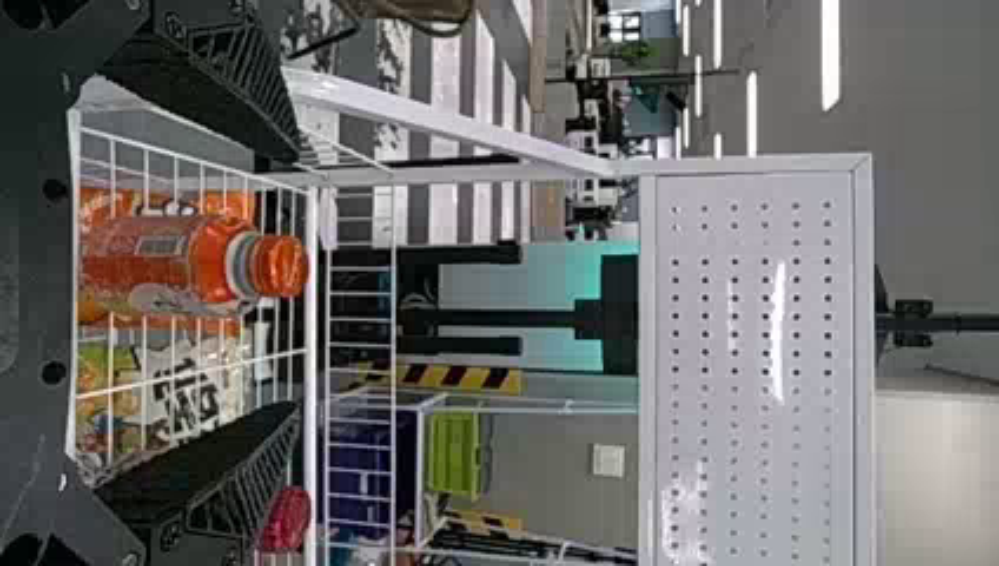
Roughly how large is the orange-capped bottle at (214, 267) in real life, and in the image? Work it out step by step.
Physical span ≈ 13.2 cm
Edge pixels: (83, 267), (307, 267)
Apparent span = 307 - 83 = 224 px
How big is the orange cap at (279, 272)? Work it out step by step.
Physical span ≈ 3.5 cm
Edge pixels: (279, 237), (279, 295)
Apparent span = 295 - 237 = 58 px
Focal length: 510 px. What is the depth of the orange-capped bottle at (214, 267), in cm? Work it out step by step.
Depth = focal length · physical span / apparent span = 510 · 13.2 / 224 = 30.1 cm
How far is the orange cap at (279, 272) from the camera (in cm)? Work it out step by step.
Depth = focal length · physical span / apparent span = 510 · 3.5 / 58 = 30.8 cm
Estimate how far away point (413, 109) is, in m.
0.326
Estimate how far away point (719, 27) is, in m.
6.683
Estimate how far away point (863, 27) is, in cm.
317.8
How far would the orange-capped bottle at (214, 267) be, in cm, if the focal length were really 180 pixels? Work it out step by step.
Depth = focal length · physical span / apparent span = 180 · 13.2 / 224 = 10.6 cm
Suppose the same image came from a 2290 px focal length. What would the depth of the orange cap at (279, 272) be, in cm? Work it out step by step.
Depth = focal length · physical span / apparent span = 2290 · 3.5 / 58 = 138.2 cm
